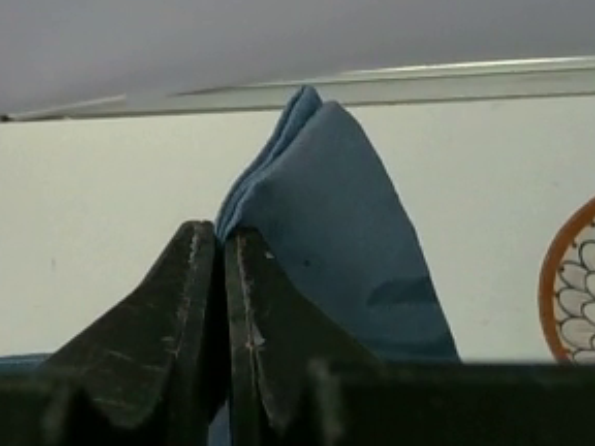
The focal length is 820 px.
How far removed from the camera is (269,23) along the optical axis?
30.54 inches

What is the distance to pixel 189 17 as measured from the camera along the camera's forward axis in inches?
31.11

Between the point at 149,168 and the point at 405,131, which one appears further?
the point at 149,168

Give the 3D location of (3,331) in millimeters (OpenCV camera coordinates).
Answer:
(-282, 104, 774)

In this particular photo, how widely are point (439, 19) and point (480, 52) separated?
0.06m

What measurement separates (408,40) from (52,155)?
1.370ft

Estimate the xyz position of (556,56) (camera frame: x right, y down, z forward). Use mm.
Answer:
(229, -149, 734)

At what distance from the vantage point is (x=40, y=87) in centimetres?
94.8

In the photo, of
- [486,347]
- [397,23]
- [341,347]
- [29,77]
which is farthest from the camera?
[29,77]

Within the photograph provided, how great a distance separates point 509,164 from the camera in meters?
0.69

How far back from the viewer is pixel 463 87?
758 mm

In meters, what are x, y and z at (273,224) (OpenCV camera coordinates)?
(-0.004, 0.000, 0.148)

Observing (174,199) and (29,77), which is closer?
(174,199)

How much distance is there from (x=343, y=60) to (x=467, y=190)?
7.73 inches

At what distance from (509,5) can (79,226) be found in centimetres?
46.2

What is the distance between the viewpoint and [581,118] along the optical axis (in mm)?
690

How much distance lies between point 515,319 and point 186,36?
42.4cm

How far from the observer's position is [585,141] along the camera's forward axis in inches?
26.68

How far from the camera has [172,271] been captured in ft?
0.38

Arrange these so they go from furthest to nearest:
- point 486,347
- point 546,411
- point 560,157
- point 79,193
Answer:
point 79,193, point 560,157, point 486,347, point 546,411

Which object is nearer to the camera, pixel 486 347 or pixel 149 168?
pixel 486 347

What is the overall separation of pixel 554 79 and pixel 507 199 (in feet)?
0.44

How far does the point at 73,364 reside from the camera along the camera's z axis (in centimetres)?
8.3
